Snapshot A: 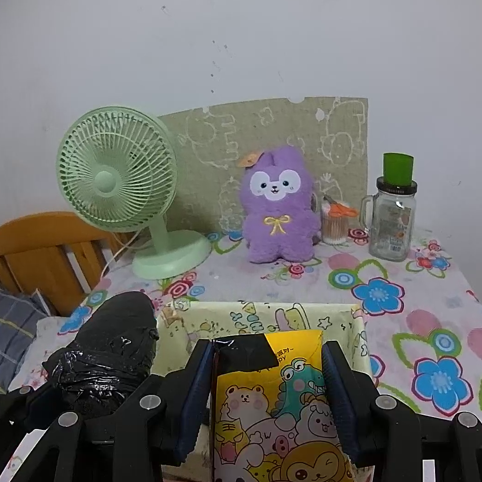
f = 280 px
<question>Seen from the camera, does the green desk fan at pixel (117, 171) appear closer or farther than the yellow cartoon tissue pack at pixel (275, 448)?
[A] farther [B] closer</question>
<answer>[A] farther</answer>
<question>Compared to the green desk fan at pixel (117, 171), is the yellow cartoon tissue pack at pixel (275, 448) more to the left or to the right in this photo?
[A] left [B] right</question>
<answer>[B] right</answer>
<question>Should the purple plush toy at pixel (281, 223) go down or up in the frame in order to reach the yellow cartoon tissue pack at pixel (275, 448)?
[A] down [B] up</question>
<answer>[A] down</answer>
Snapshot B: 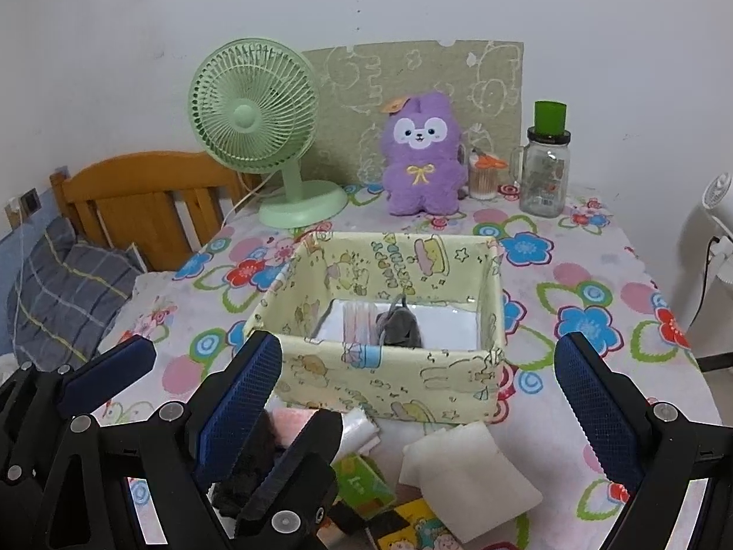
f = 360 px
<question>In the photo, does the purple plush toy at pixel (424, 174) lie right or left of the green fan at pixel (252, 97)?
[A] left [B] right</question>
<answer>[B] right</answer>
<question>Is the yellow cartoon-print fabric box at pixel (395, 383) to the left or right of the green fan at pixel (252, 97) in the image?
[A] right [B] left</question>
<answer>[A] right</answer>
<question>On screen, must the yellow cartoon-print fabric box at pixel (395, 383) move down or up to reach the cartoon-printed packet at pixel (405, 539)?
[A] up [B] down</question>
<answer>[B] down</answer>
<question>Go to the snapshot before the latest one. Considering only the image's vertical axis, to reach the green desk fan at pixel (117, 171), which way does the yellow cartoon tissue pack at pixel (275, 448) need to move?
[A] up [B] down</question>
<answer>[A] up</answer>
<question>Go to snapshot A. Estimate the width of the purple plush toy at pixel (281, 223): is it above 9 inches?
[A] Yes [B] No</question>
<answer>[B] No</answer>
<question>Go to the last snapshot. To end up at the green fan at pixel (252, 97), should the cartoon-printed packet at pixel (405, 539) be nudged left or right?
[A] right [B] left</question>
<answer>[B] left</answer>
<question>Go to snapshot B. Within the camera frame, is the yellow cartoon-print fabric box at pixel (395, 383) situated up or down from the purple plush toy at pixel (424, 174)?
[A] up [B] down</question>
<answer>[B] down</answer>
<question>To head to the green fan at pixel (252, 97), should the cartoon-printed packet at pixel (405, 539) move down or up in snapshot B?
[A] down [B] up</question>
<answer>[B] up</answer>
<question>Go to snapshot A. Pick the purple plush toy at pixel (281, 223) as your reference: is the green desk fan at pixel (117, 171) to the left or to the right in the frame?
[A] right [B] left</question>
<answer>[B] left</answer>
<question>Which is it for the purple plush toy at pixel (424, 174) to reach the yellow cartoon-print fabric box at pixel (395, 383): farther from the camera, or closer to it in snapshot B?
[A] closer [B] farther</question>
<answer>[A] closer</answer>
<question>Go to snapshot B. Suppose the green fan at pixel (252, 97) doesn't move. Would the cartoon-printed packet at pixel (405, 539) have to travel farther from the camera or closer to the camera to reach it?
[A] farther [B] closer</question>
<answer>[A] farther</answer>
